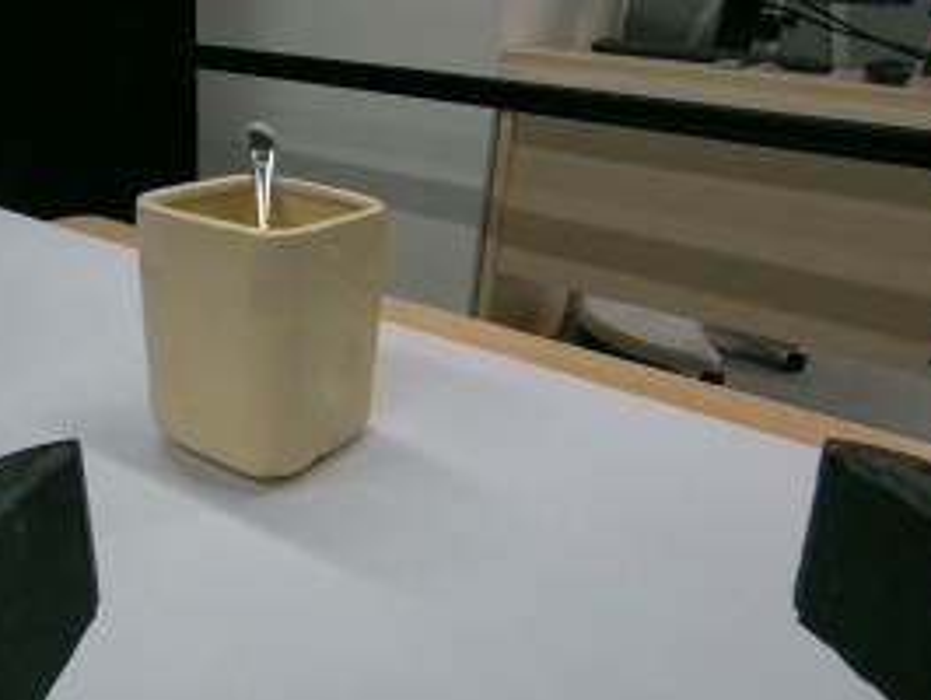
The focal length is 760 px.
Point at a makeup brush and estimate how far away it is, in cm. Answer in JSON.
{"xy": [260, 134], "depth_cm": 34.3}
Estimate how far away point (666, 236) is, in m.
1.375
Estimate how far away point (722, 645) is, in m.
0.257
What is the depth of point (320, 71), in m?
1.260
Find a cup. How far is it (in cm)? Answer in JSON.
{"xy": [260, 299], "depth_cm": 27.7}
